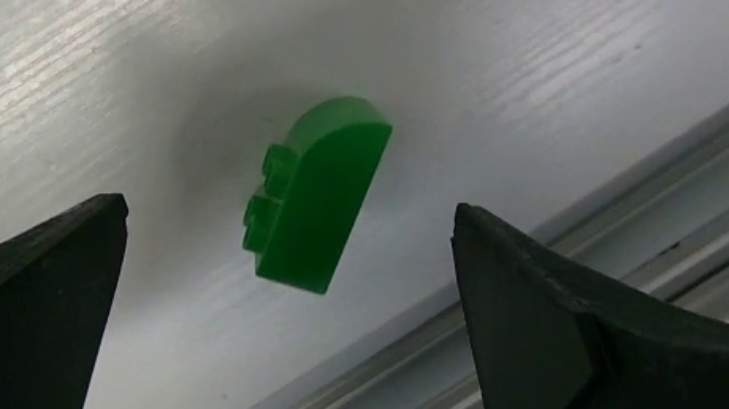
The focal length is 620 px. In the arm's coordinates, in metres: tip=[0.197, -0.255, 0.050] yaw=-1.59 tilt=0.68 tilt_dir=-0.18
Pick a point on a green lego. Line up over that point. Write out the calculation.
Green lego: at (301, 214)
Spot straight below the gripper: (284, 210)
Gap right in the image ≈ 0.004 m
Gap up in the image ≈ -0.001 m
Image right, in the arm's axes = (cos(yaw), sin(yaw)) = (cos(-1.59), sin(-1.59)) = (-0.019, -1.000)
Image up, in the arm's axes = (-sin(yaw), cos(yaw)) = (1.000, -0.019)
Move = gap right * image right + gap up * image up = 0.004 * (-0.019, -1.000) + (-0.001) * (1.000, -0.019) = (-0.001, -0.004) m
New position = tip + move = (0.197, -0.255) + (-0.001, -0.004) = (0.196, -0.259) m
Length of the move = sqrt((-0.001)^2 + (-0.004)^2) = 0.004 m
Lined up before moving (within 0.02 m)? 0.004 < 0.02, so yes
